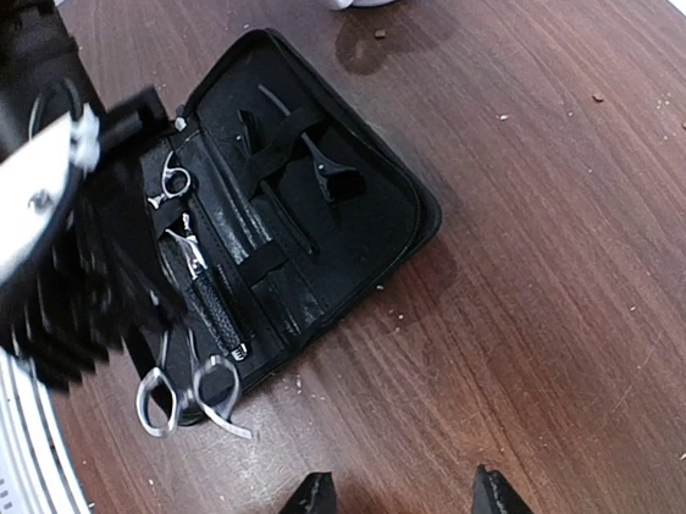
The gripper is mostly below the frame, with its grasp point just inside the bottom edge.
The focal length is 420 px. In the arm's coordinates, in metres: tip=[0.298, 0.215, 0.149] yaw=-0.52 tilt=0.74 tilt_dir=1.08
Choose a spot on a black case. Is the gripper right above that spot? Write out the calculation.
Black case: pixel (288, 293)
Spot straight below the gripper: (410, 443)
Gap right in the picture ≈ -0.071 m
Gap up in the picture ≈ 0.087 m
Picture right, in the arm's axes = (cos(yaw), sin(yaw)) = (cos(-0.52), sin(-0.52)) = (0.868, -0.497)
Picture up, in the arm's axes = (-sin(yaw), cos(yaw)) = (0.497, 0.868)
Move = gap right · picture right + gap up · picture up = -0.071 · (0.868, -0.497) + 0.087 · (0.497, 0.868) = (-0.018, 0.111) m
New position = tip + move = (0.298, 0.215) + (-0.018, 0.111) = (0.280, 0.326) m
Distance to move = √((-0.018)² + 0.111²) = 0.112 m
Lined up (within 0.02 m)? 0.112 ≥ 0.02, so no
